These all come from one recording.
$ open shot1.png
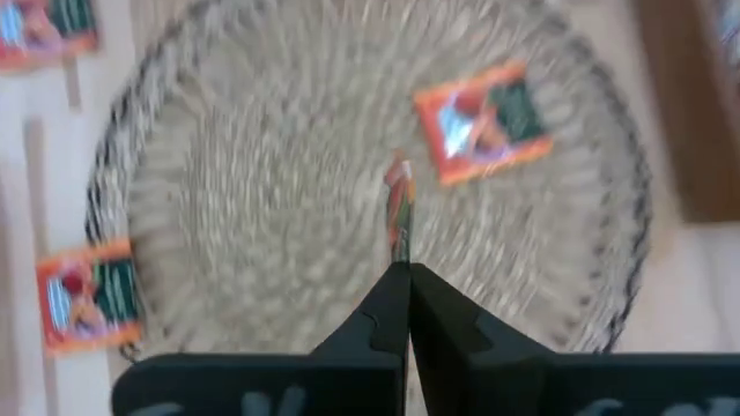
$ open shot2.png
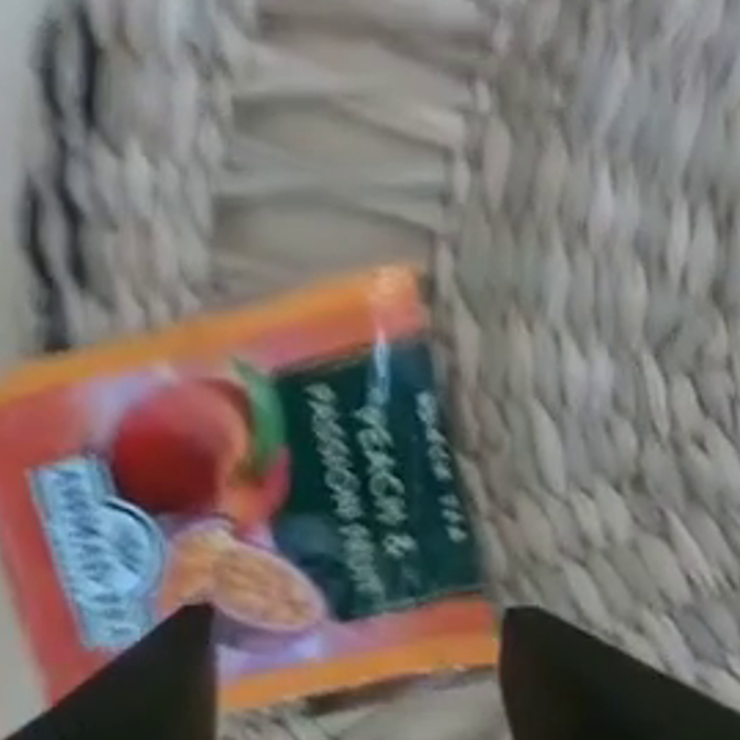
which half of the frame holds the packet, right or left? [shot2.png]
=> left
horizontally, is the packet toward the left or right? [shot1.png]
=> right
